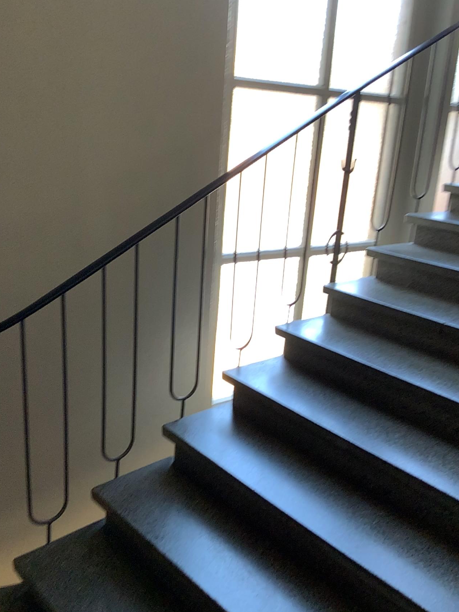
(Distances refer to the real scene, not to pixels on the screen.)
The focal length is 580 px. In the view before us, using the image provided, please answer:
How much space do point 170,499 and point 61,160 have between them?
52.5 inches

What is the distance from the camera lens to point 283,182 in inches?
114

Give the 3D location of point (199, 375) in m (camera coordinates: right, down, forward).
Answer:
(-0.15, 0.35, 2.91)

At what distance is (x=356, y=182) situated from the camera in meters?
3.45

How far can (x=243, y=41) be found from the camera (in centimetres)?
284

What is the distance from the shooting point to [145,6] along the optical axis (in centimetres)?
218

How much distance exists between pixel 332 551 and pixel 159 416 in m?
1.24

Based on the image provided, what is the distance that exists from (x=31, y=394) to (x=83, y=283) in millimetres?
512

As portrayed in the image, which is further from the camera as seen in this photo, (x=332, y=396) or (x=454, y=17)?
(x=454, y=17)

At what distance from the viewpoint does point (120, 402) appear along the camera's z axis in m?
2.66

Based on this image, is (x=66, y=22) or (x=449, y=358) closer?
(x=66, y=22)

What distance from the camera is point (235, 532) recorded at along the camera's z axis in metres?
1.99

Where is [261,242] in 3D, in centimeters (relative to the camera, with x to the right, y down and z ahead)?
(17, -34, 306)

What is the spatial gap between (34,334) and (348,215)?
2.01 meters

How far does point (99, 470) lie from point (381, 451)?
133cm

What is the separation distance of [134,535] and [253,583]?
0.46 meters

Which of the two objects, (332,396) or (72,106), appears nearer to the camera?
(72,106)

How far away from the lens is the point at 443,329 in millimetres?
2373

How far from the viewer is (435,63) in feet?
11.1

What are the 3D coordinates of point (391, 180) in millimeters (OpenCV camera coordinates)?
(1018, -789, 3618)

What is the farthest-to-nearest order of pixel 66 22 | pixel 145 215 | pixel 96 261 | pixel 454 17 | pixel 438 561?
pixel 454 17
pixel 145 215
pixel 96 261
pixel 66 22
pixel 438 561

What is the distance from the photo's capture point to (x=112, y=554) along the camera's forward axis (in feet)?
6.75

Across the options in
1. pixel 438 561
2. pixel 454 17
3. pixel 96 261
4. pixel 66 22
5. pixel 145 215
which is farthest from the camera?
pixel 454 17
